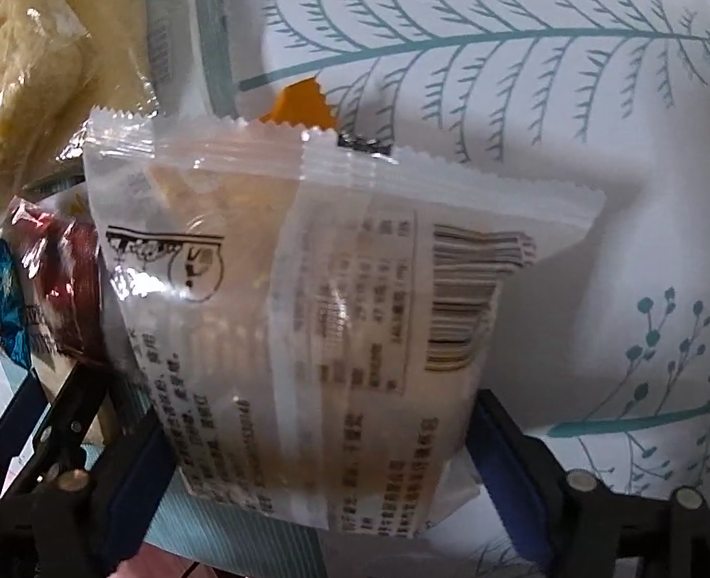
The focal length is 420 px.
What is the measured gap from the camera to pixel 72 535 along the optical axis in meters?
0.051

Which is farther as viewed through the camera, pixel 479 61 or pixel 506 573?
pixel 506 573

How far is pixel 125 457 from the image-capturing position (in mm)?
77

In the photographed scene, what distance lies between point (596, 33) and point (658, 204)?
49 mm

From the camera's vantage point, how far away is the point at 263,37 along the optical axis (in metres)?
0.105

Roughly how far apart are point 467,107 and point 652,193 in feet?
0.187

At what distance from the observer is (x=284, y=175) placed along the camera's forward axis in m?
0.075

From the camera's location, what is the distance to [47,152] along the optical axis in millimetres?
97

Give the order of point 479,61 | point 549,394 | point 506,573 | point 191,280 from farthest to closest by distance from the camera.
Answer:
1. point 506,573
2. point 549,394
3. point 479,61
4. point 191,280

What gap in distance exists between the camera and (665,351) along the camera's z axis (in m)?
0.102

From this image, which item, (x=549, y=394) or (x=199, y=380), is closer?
(x=199, y=380)

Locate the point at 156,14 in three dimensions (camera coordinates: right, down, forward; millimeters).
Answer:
(-67, -95, 110)

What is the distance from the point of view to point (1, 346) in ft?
0.428

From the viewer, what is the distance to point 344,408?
7.8 cm

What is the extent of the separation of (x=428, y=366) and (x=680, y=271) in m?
0.086

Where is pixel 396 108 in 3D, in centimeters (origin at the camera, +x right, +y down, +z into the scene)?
(1.1, -4.8, 10.4)

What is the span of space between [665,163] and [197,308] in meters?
0.121

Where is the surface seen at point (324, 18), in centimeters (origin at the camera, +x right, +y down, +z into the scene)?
(-0.8, -7.6, 10.0)

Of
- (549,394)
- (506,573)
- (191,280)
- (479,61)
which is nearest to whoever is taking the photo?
(191,280)

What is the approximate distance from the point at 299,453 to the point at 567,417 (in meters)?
0.087

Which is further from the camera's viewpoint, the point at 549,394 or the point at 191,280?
the point at 549,394

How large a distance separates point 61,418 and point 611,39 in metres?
0.207

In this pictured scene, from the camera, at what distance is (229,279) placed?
70 mm
